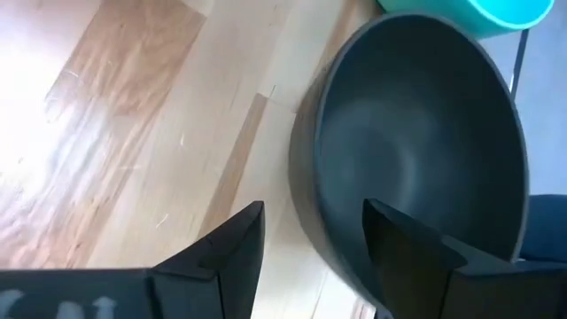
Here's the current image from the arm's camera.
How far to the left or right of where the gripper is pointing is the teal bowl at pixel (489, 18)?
102 millimeters right or so.
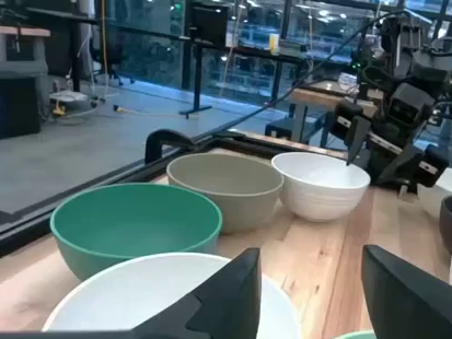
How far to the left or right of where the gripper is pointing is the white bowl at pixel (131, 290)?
117 millimeters left or so.
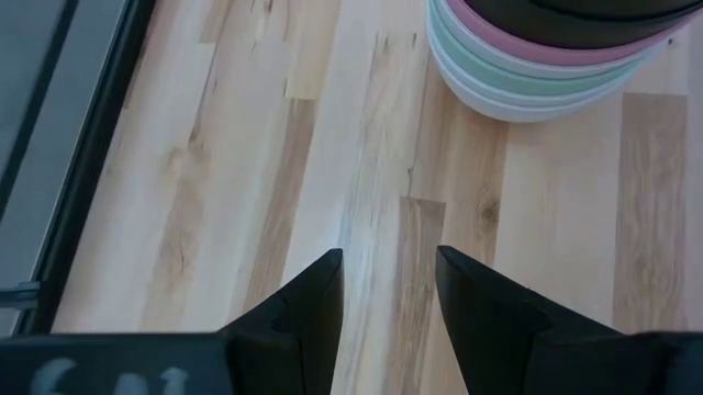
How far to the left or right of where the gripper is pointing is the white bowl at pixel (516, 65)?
77 millimeters right or so.
